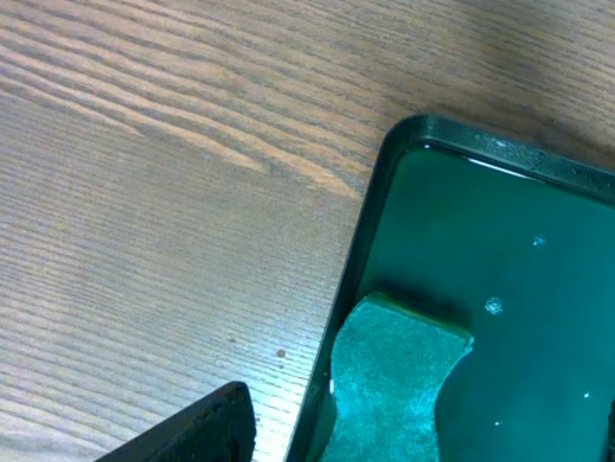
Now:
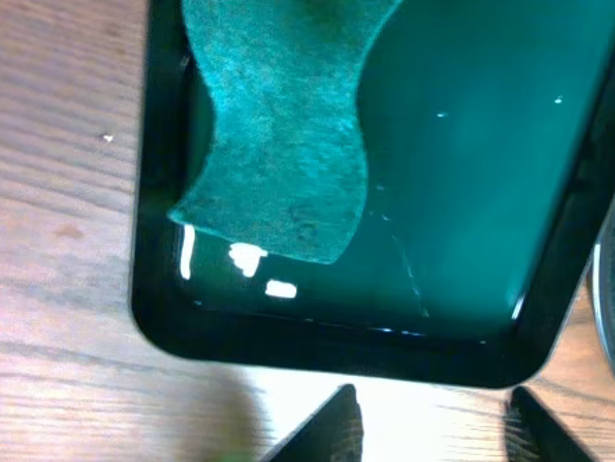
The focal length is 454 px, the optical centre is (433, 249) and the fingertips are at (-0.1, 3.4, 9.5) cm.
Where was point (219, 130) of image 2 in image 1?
[337, 428]
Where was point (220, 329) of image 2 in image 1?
out of view
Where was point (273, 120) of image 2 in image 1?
[377, 428]
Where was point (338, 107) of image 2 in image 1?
[422, 416]
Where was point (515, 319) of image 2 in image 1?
out of view
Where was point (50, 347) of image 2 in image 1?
out of view
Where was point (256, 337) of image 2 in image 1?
out of view
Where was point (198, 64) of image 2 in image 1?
[332, 383]
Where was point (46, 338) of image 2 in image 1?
out of view
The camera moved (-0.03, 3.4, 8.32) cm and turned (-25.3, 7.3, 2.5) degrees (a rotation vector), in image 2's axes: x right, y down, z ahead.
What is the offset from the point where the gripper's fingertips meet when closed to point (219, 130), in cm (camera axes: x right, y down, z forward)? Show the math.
Match in image 1: (337, 428)
Lens distortion: small
Without the rotation = (337, 428) rotated by (25.3, -7.3, -2.5) degrees = (286, 226)
Disparity in y = 226 − 130 = 96 px
Pixels from centre = 226 − 249 = -23 px
Depth = (focal length × move down − pixels from centre × move ahead) ÷ disparity = (454 × 3.4 − (-23) × 8.32) ÷ 96 = (1543.6 − (-191.36)) ÷ 96 = 1734.96 ÷ 96 = 18.1 cm
Right of the camera = (x − centre x) × depth ÷ focal length = (219 − 433) × 18.1 ÷ 454 = -8.5 cm
Down from the camera = (y − centre y) × depth ÷ focal length = (130 − 249) × 18.1 ÷ 454 = -4.7 cm
From the fingertips = (right, down, depth) − fingertips = (-8.5, -4.7, 18.1) − (-0.1, 3.4, 9.5) = (-8.4, -8.1, 8.6) cm
Would the fingertips close on that exact spot? no
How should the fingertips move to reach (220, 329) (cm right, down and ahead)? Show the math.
Match in image 1: out of view, so can't triangulate
Estimated depth ≈ 20.7 cm
Right of the camera = (x − centre x) × depth ÷ focal length = (220 − 433) × 20.7 ÷ 454 = -9.7 cm
Down from the camera = (y − centre y) × depth ÷ focal length = (329 − 249) × 20.7 ÷ 454 = 3.6 cm
From the fingertips = (right, down, depth) − fingertips = (-9.7, 3.6, 20.7) − (-0.1, 3.4, 9.5) = (-9.6, 0.2, 11.2) cm
Would the fingertips close on that exact spot? no
